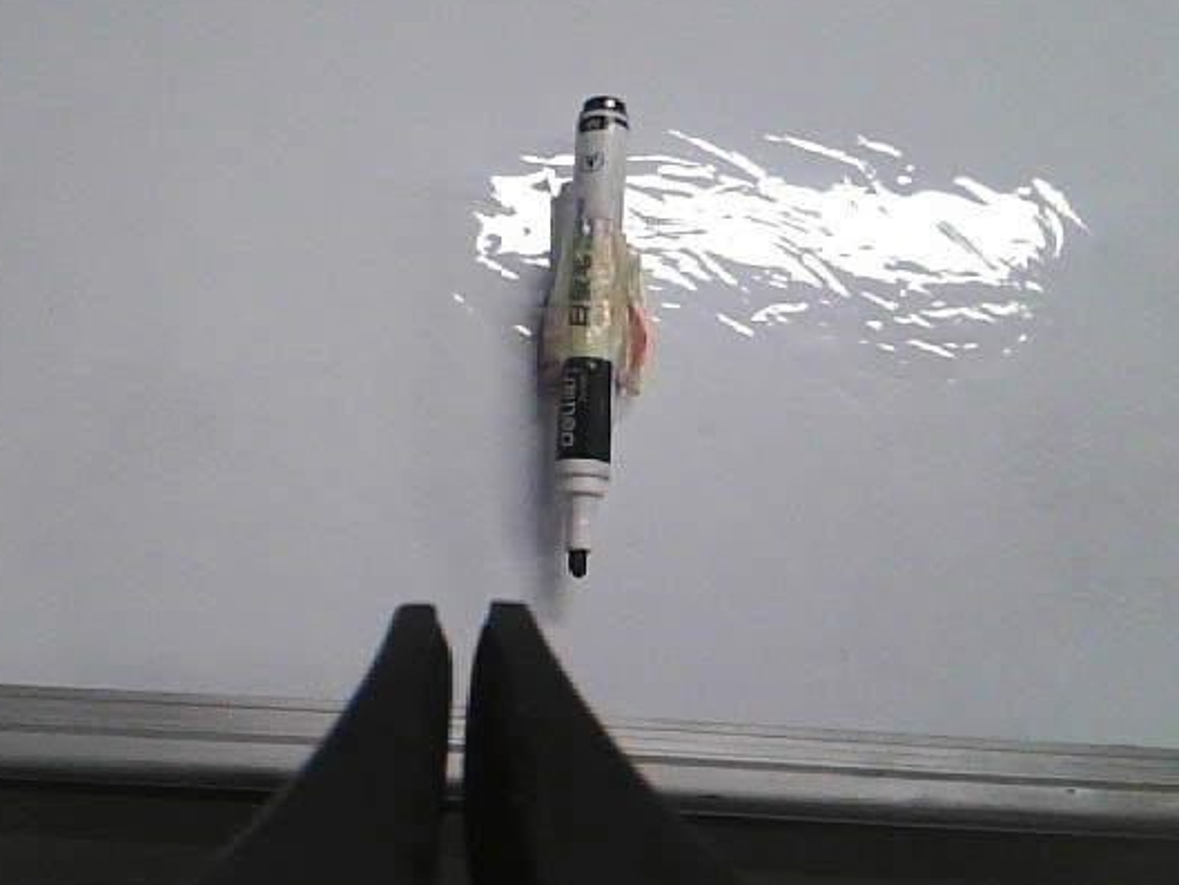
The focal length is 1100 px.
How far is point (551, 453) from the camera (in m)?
0.31
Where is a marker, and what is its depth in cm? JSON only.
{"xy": [591, 248], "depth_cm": 30.2}
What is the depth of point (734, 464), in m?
0.31
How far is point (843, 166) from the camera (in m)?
0.35
